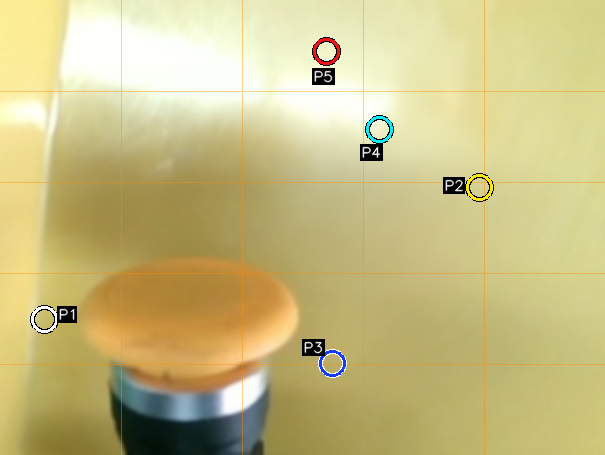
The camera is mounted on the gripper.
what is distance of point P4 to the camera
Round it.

20 cm

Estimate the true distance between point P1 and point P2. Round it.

13 cm

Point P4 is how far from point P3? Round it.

7 cm

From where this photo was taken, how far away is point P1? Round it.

19 cm

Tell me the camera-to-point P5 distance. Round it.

19 cm

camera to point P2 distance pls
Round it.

21 cm

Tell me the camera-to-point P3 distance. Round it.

21 cm

